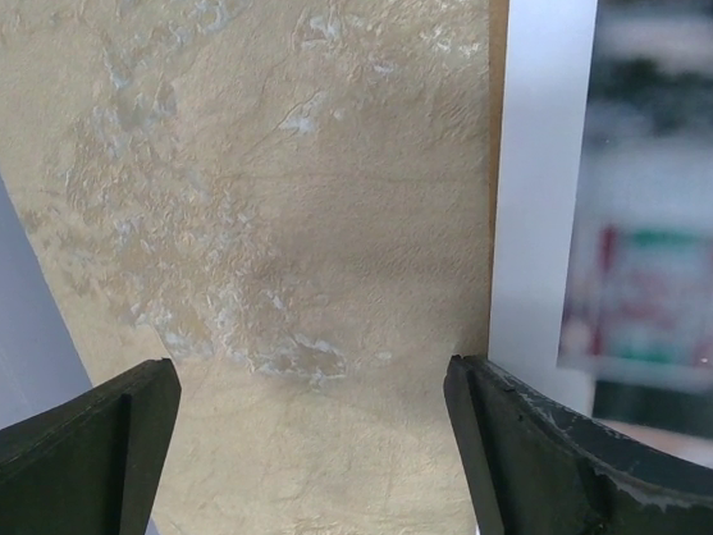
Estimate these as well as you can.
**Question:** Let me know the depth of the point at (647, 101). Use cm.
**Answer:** 11.1cm

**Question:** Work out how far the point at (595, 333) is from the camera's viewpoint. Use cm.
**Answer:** 13.2cm

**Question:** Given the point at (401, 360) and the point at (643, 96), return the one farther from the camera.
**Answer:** The point at (401, 360)

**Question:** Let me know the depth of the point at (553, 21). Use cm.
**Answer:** 11.2cm

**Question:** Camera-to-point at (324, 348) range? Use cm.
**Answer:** 16.9cm

